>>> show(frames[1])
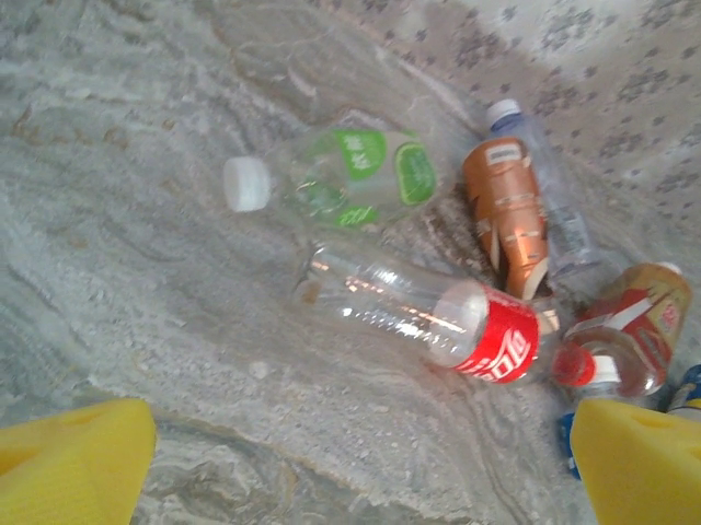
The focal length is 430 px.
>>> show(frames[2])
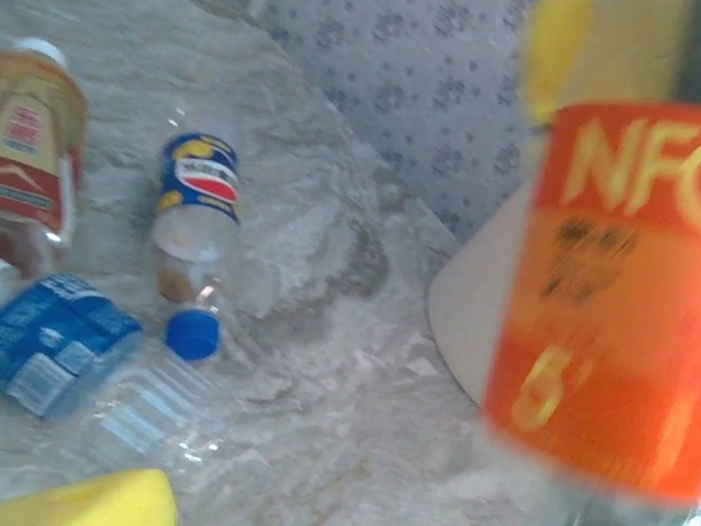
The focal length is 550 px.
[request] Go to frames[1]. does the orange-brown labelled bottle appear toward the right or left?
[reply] right
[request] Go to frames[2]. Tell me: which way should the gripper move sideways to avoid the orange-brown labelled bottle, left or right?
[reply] right
